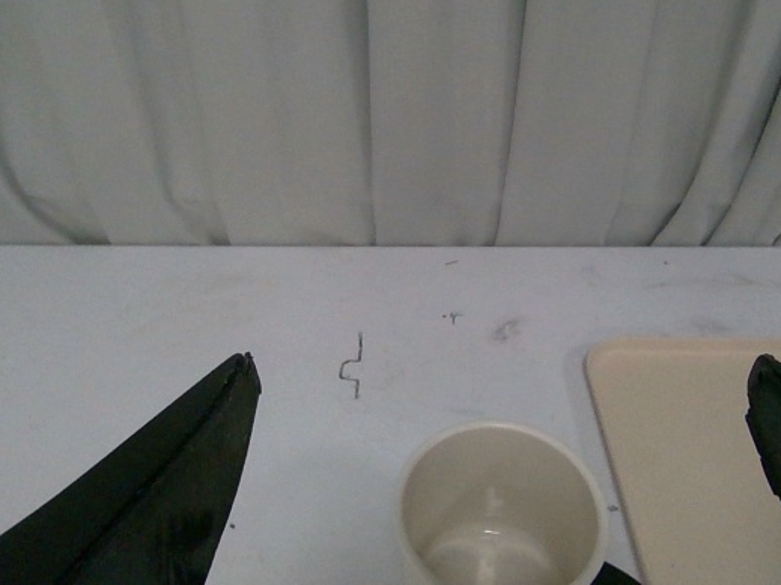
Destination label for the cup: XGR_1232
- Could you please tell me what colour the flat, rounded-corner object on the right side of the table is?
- It is a light beige or peach colour.
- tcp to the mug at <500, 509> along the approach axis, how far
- About 13.6cm
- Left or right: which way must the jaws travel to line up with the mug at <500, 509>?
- Right
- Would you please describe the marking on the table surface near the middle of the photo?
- There is a thin, dark, squiggly line drawn on the white surface.
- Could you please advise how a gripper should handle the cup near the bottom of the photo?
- Please grip it gently but securely by its wall or rim, and keep it upright.
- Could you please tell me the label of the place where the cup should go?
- XGR_1232
